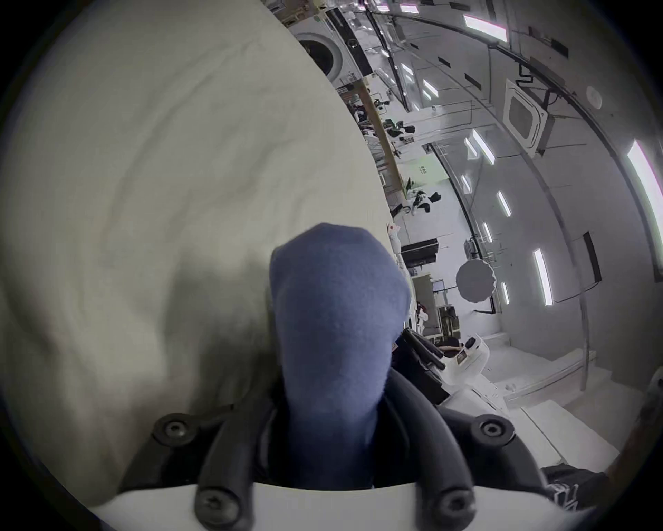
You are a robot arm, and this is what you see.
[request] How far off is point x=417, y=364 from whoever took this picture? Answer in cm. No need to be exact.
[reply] about 17 centimeters
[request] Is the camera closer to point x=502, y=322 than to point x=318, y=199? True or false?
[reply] false
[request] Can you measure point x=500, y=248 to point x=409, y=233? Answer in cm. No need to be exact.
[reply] about 596 centimeters
